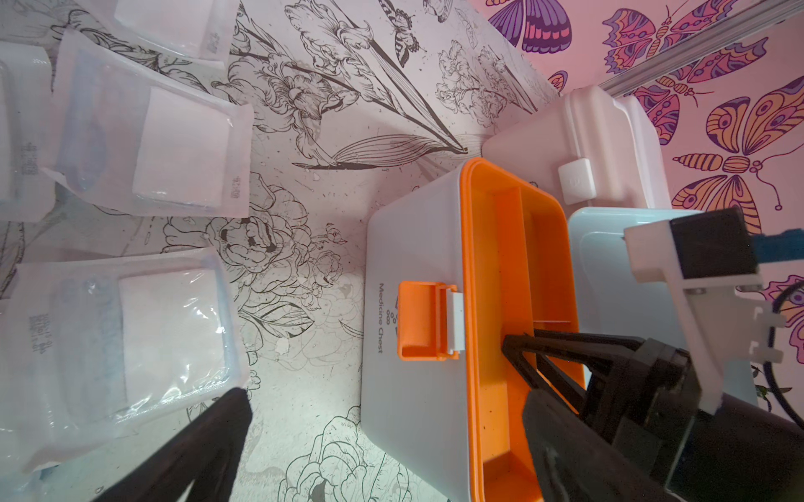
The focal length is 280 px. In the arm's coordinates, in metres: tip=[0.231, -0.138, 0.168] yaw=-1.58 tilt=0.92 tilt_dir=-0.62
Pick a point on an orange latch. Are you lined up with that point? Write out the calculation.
Orange latch: at (422, 333)
Going straight down, the gripper lands at: (264, 357)
Gap right in the image: about 0.064 m
Gap up in the image: about 0.018 m
Image right, in the arm's axes = (cos(yaw), sin(yaw)) = (cos(-1.58), sin(-1.58)) = (-0.009, -1.000)
Image up, in the arm's axes = (-sin(yaw), cos(yaw)) = (1.000, -0.009)
Move = gap right * image right + gap up * image up = 0.064 * (-0.009, -1.000) + 0.018 * (1.000, -0.009) = (0.017, -0.064) m
Target = tip + move = (0.231, -0.138) + (0.017, -0.064) = (0.248, -0.202) m
Length of the move = sqrt(0.017^2 + (-0.064)^2) = 0.066 m
Lined up (within 0.02 m)? 0.066 >= 0.02, so no
